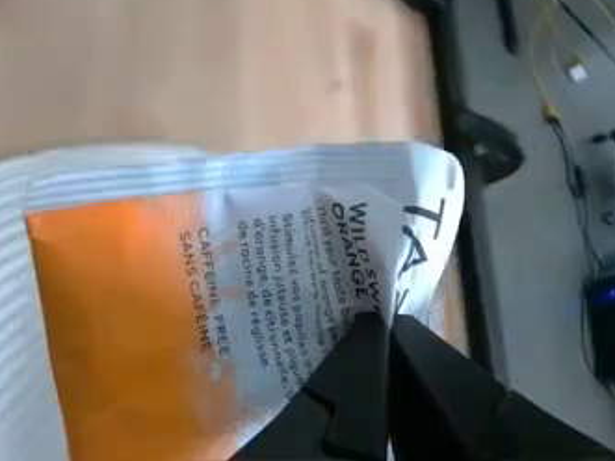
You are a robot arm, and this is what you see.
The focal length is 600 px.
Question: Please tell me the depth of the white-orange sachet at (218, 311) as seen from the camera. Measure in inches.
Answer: Around 4.3 inches.

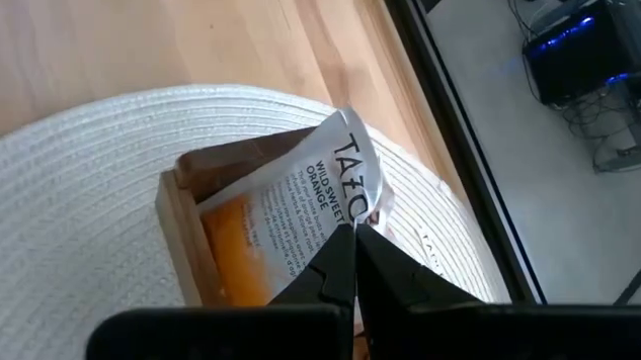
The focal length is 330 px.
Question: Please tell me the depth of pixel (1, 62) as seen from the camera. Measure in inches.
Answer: Around 5.6 inches.

